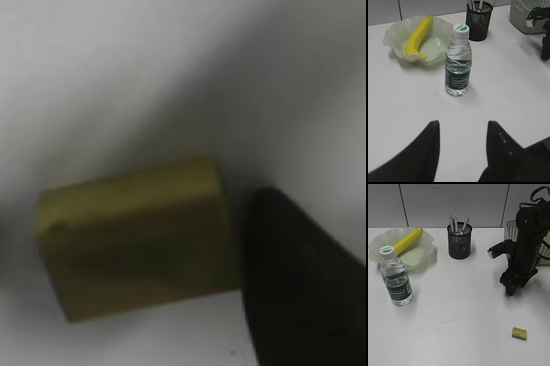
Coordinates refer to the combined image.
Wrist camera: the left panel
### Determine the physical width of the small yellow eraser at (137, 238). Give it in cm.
3.2

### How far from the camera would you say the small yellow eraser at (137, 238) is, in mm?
107

